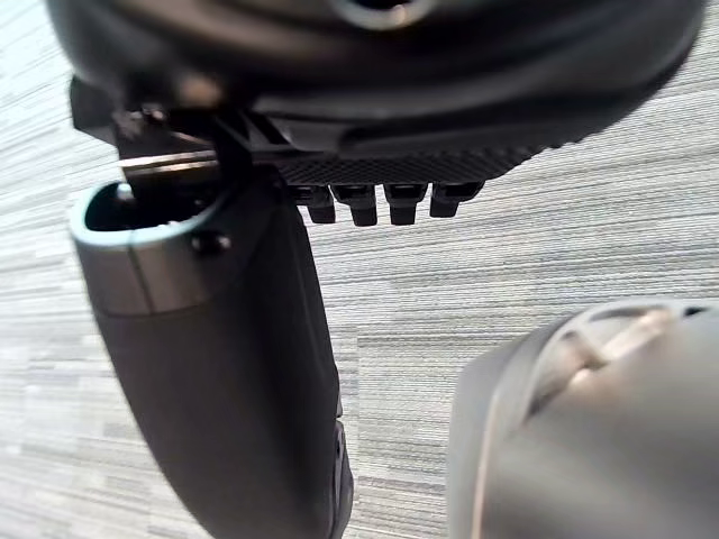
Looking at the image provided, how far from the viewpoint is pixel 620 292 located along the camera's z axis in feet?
1.580

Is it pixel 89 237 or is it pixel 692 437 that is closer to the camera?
pixel 89 237

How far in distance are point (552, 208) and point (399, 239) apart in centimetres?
24.4

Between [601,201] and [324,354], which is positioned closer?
[324,354]

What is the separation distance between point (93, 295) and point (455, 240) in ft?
1.801

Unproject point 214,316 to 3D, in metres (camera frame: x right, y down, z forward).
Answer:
(-0.022, 0.006, 0.049)

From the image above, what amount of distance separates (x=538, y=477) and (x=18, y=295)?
3.918 ft

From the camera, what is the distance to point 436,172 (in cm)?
7.1

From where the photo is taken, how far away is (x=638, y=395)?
0.200 meters

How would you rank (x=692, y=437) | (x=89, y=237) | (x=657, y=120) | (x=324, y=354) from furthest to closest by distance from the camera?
(x=657, y=120) > (x=692, y=437) > (x=324, y=354) > (x=89, y=237)

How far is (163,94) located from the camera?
4.4 centimetres

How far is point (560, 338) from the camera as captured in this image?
0.236m

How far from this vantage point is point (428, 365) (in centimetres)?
54.2

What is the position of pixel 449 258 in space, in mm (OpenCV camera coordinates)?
(137, -26, 559)

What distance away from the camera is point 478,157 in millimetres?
63

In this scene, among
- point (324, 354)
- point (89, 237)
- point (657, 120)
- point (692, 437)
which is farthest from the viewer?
point (657, 120)

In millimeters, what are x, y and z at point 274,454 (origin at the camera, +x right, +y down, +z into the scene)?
(-17, 32, 61)

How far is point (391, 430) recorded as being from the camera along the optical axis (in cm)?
54.4

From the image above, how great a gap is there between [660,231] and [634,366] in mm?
420

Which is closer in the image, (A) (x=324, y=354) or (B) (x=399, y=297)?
(A) (x=324, y=354)

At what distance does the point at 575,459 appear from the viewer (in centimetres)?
18.9

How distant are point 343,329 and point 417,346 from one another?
0.434 ft

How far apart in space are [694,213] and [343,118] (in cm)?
63.1
